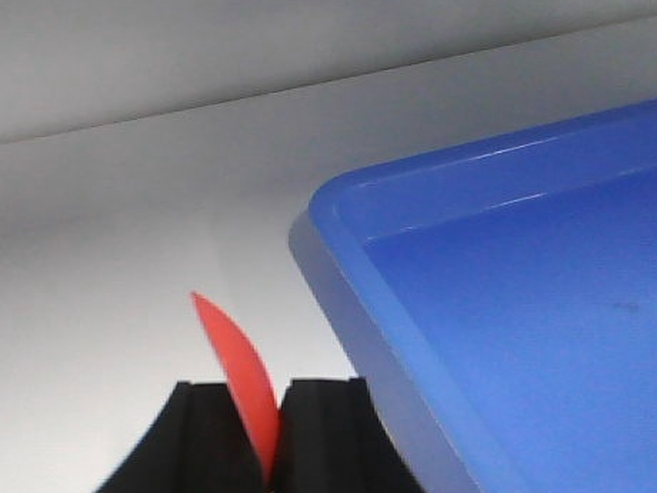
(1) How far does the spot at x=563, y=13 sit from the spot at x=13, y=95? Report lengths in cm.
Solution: Approximately 41.5 cm
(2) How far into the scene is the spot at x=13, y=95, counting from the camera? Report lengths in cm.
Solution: Approximately 46.4 cm
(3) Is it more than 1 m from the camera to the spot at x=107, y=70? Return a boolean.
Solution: False
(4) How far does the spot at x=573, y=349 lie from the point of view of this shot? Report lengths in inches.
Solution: Approximately 11.7 in
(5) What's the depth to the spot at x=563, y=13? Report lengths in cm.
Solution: Approximately 56.9 cm
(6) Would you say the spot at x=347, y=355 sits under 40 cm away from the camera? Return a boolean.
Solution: True
